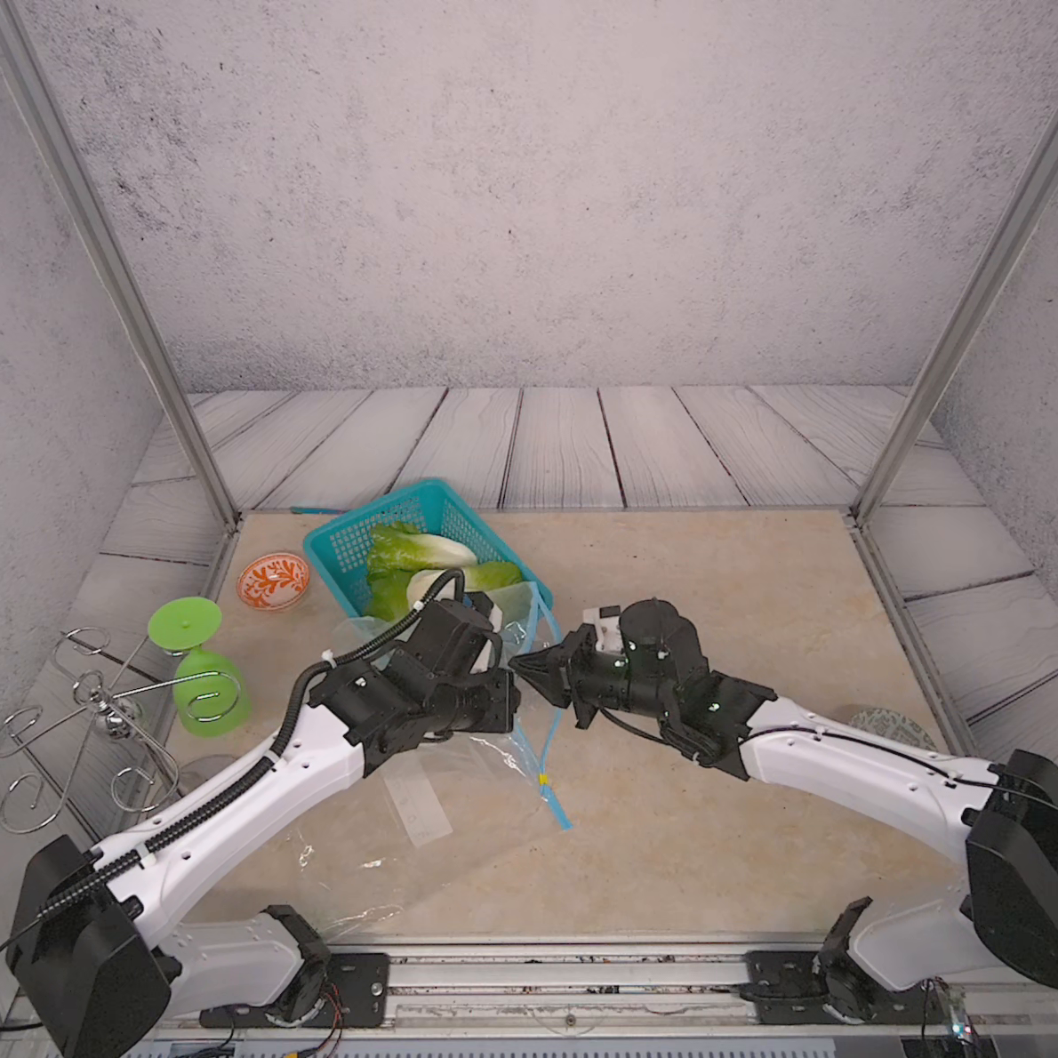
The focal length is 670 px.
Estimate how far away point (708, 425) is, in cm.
113.9
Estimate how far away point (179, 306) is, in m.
0.968
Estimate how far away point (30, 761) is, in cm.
75.8
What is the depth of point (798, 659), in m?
1.032
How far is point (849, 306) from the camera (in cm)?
97.8
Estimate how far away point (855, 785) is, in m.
0.510
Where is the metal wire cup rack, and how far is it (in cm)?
(113, 708), 65.0 cm
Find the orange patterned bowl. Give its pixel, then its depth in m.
(276, 580), 1.111 m
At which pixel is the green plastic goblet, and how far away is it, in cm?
(212, 697), 68.0 cm
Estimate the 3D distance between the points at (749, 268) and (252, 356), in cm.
74.3
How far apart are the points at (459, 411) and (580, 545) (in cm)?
31.3
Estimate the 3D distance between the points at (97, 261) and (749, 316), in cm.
90.5
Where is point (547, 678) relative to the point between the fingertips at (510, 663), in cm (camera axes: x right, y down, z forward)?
3.8, 0.6, -6.7
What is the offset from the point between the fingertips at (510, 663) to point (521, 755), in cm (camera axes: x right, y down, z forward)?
1.2, 10.5, -0.3
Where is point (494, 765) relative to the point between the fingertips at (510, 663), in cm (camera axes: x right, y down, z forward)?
-1.8, 11.7, 0.2
